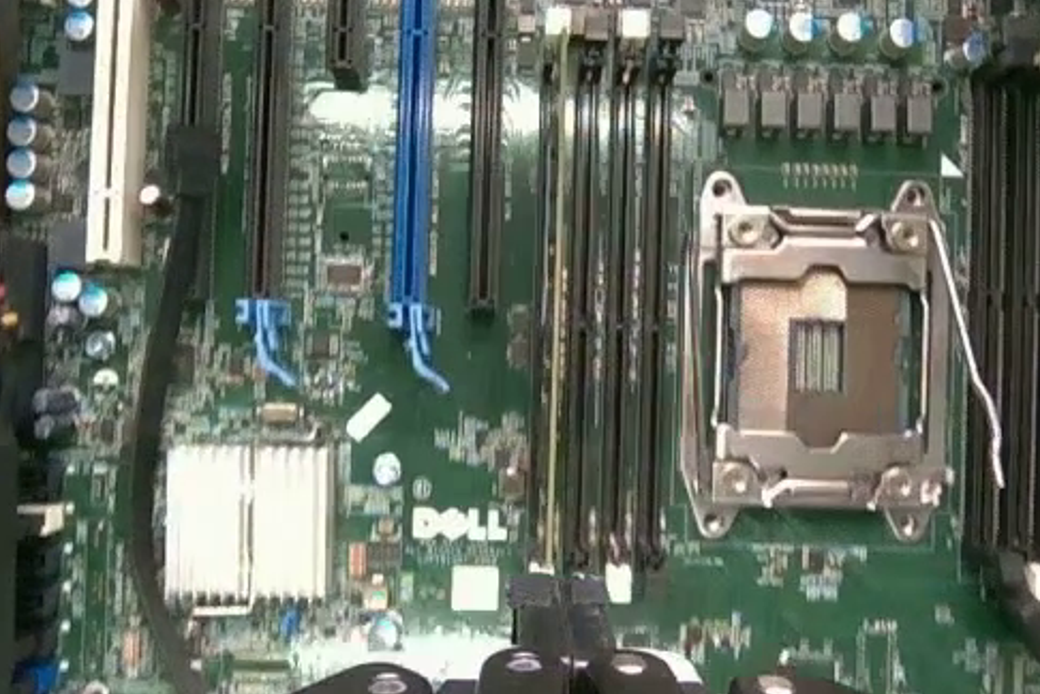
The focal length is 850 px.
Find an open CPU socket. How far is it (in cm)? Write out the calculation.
Position in the image: (816, 356)
Edges: (814, 508), (821, 209)
Size in the image = √((821 − 814)² + (508 − 209)²) = 299 px
Actual size ≈ 8.4 cm
Distance from the camera = focal length × actual size / size in the image = 850 × 8.4 / 299 = 23.9 cm
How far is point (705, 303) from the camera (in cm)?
23.9
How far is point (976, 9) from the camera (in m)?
0.24
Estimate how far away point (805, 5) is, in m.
0.24
